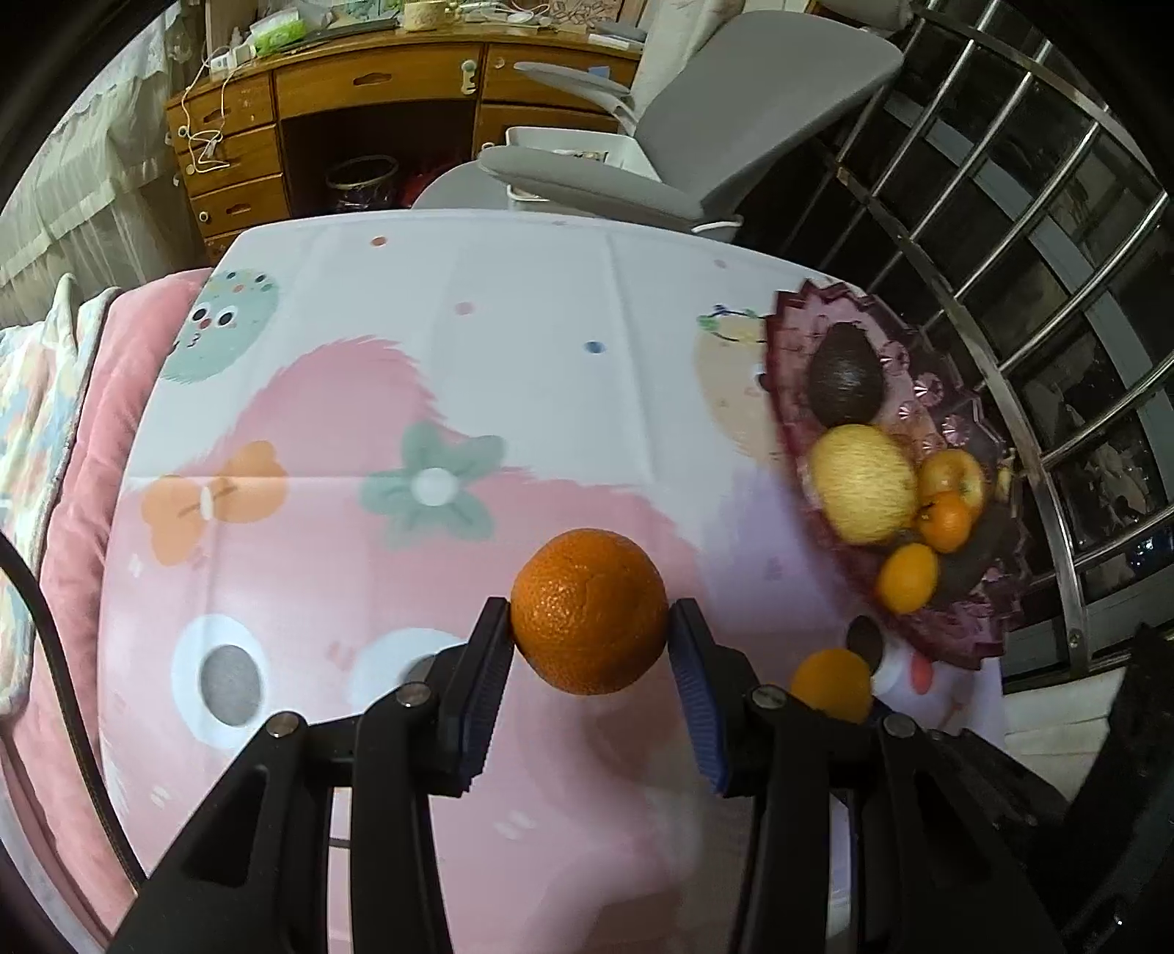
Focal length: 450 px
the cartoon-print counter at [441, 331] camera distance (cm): 25.9
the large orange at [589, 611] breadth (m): 0.039
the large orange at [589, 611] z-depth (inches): 3.9
